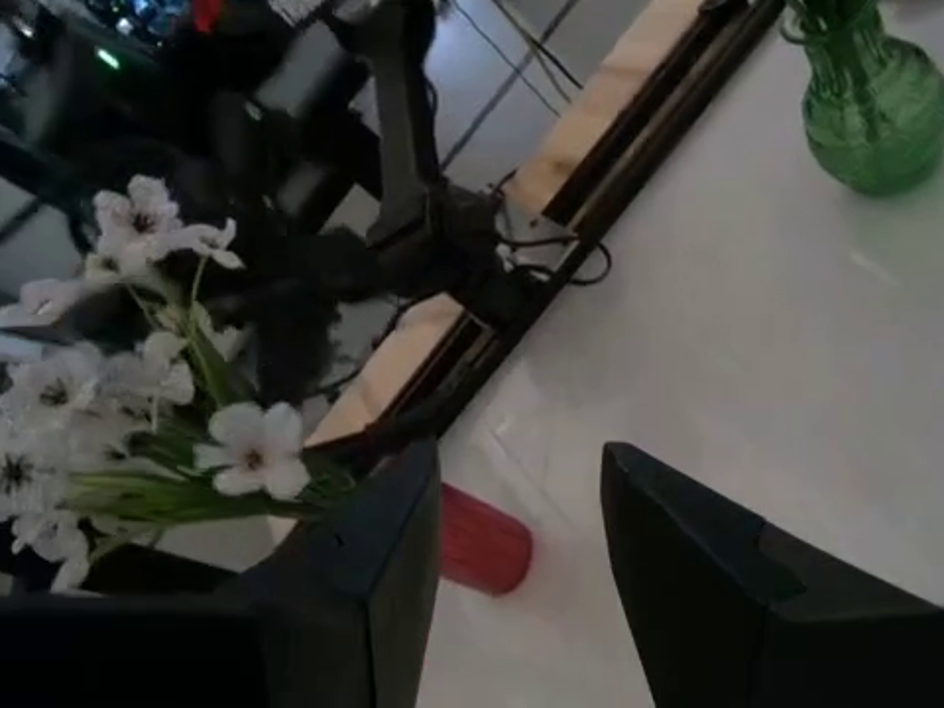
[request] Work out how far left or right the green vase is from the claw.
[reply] 21.9 centimeters right.
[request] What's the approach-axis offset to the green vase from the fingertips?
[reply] 28.7 centimeters.
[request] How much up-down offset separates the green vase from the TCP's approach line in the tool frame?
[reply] 6.2 centimeters up.
